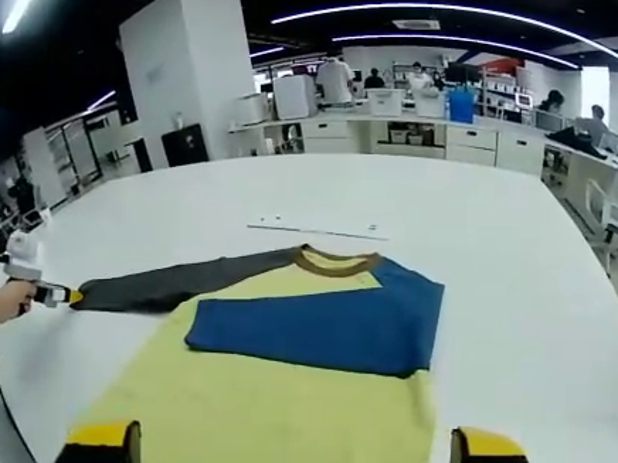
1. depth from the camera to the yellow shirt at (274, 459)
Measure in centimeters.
19.9 cm from the camera.
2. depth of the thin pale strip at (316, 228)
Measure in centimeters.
55.6 cm from the camera.
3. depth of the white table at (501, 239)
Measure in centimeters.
45.9 cm from the camera.
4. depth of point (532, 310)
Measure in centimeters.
30.4 cm from the camera.
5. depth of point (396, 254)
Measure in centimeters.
45.3 cm from the camera.
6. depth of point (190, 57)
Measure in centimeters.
246.8 cm from the camera.
